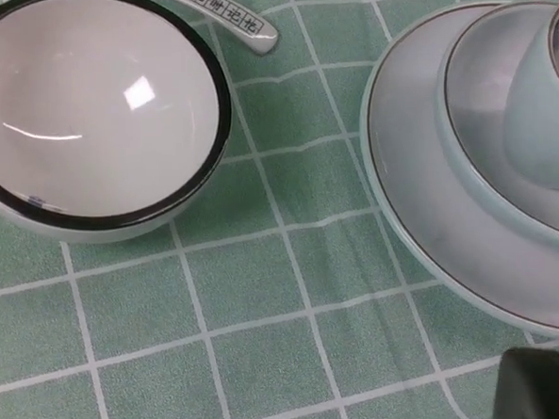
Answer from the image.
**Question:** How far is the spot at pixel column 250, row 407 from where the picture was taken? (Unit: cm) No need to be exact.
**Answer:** 35 cm.

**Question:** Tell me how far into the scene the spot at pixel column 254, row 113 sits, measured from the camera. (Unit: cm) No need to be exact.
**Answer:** 41 cm.

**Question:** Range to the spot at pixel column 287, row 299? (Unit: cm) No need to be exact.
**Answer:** 37 cm.

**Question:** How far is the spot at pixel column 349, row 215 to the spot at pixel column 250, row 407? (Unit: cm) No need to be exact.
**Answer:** 10 cm.

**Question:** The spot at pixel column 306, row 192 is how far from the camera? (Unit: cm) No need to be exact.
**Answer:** 40 cm.

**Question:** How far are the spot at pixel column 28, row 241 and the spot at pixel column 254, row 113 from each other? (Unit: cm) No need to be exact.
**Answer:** 12 cm.

